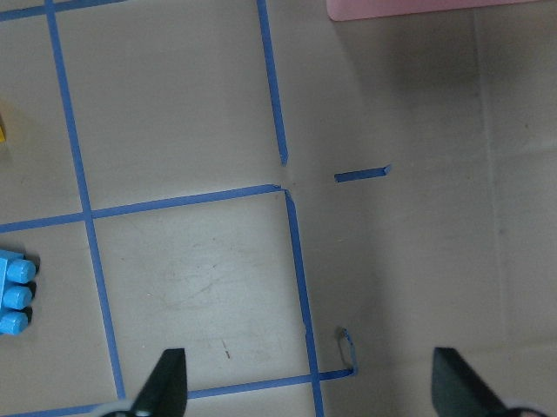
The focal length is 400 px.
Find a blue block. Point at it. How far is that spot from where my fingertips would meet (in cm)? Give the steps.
Where the fingertips would meet: at (312, 354), depth ≈ 16.0 cm
Blue block: at (18, 271), depth ≈ 45.6 cm
Forward = object depth - fingertip depth = 45.6 - 16.0 = 29.6 cm
Right of the fingertips ≈ -31.0 cm
Down from the fingertips ≈ 1.2 cm
Total distance = sqrt(forward^2 + right^2 + down^2) = sqrt(29.6^2 + (-31.0)^2 + 1.2^2) = 42.9 cm
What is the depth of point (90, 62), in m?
0.46
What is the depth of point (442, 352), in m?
0.14
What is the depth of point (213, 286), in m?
0.49
